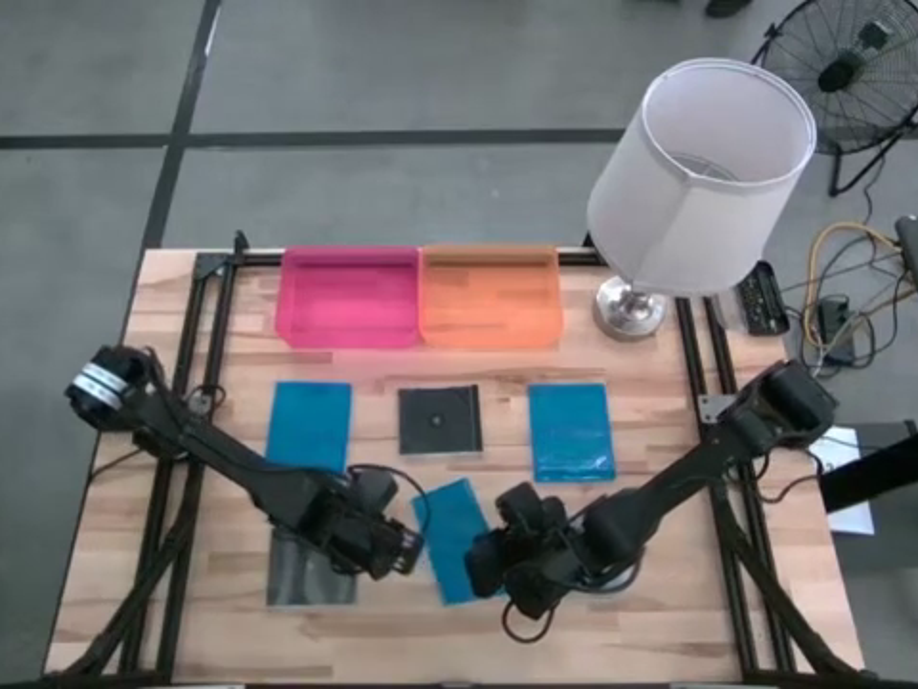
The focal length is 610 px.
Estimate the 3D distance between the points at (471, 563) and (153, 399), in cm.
42.1
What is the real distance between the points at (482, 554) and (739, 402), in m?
0.354
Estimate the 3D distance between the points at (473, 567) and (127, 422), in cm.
43.8
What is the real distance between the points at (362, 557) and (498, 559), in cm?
18.3
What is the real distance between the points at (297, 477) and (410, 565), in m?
0.206
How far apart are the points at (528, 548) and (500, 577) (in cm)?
5.1
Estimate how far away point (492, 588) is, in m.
0.762
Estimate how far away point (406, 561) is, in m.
0.790
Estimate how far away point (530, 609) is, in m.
0.686
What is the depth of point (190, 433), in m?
0.656
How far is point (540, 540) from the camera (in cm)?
76.4
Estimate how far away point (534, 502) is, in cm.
80.1
